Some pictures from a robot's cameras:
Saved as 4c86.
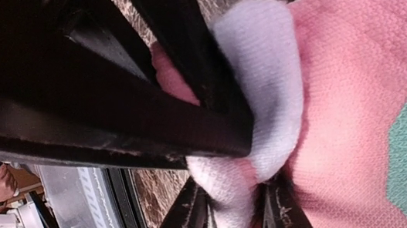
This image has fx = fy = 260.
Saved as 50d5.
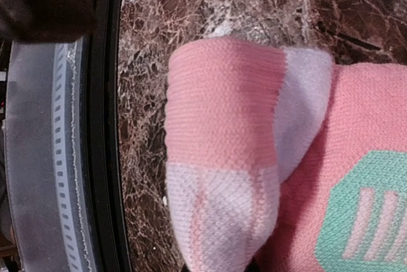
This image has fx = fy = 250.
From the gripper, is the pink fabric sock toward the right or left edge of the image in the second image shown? right
